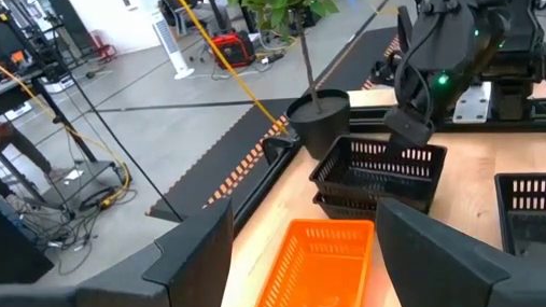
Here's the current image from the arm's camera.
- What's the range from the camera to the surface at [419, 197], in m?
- 0.482 meters.
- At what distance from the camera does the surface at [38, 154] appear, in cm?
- 293.4 centimeters.
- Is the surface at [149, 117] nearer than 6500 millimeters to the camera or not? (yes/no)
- Yes.
